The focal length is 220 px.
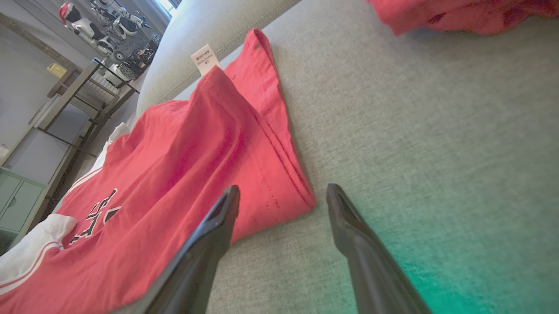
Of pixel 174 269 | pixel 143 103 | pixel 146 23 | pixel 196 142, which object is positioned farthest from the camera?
pixel 146 23

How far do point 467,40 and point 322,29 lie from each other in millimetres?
113

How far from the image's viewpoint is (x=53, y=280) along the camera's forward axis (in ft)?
0.639

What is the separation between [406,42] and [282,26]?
0.162 meters

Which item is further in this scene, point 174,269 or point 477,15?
point 477,15

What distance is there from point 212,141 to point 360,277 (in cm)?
12.3

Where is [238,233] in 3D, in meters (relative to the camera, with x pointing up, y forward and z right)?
(-0.034, 0.122, -0.023)

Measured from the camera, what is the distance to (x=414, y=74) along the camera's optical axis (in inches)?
4.52

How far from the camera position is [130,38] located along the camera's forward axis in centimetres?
259.0

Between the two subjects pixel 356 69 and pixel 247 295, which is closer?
pixel 247 295

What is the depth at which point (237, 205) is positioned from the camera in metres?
0.101

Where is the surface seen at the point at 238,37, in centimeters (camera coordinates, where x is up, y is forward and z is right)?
(29.2, 45.3, -8.7)

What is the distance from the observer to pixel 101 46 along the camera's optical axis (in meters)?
2.691

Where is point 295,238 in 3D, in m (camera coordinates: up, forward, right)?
(-0.032, 0.109, 0.008)

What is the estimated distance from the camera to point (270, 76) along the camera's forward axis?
0.582 feet

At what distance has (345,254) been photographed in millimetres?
81

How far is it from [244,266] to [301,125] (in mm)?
91

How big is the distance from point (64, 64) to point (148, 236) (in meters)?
3.611

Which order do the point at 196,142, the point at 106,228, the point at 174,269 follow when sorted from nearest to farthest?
the point at 174,269 → the point at 196,142 → the point at 106,228

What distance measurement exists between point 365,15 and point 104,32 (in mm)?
3826

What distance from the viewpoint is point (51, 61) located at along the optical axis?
8.075 feet

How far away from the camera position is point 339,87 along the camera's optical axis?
13.9 centimetres

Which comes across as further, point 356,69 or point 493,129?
point 356,69
